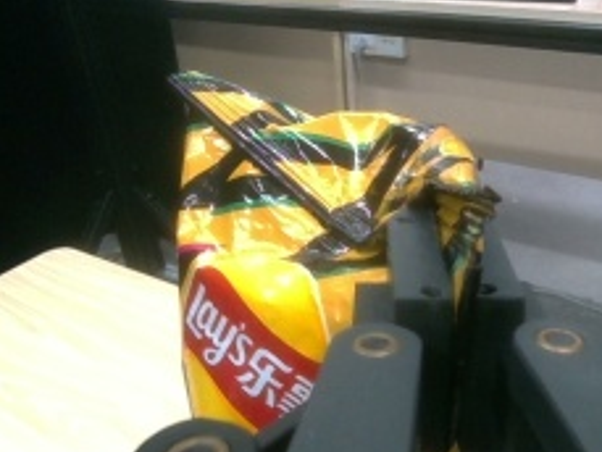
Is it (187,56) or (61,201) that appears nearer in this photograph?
(61,201)

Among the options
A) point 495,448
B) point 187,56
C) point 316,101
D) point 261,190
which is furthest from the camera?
point 187,56

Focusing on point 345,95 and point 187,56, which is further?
point 187,56

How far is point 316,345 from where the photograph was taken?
11.2cm

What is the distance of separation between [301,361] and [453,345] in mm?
40

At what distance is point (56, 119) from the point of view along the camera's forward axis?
58.93 inches

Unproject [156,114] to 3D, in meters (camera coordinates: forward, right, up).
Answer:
(1.432, -0.341, 0.270)

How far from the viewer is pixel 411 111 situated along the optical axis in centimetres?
155.9

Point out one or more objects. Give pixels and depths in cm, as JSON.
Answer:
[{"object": "long desk", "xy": [563, 17], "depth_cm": 82.6}]

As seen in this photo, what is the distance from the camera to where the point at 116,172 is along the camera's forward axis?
5.088 feet

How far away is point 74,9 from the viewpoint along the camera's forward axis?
1363mm

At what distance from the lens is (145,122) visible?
1469 mm

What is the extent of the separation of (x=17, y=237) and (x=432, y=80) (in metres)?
1.104

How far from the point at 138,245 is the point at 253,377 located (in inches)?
63.41

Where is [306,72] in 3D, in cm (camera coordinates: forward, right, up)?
(168.4, 2.0, 45.1)

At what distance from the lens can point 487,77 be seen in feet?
4.539

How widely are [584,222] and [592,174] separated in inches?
18.92

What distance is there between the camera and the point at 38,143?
1474mm
